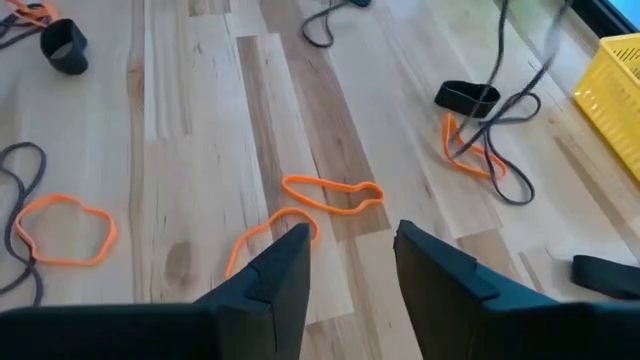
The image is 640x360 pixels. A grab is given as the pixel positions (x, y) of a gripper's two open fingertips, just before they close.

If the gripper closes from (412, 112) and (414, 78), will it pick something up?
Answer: No

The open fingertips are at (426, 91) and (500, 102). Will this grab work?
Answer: Yes

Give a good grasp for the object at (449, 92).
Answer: [[424, 95], [502, 102]]

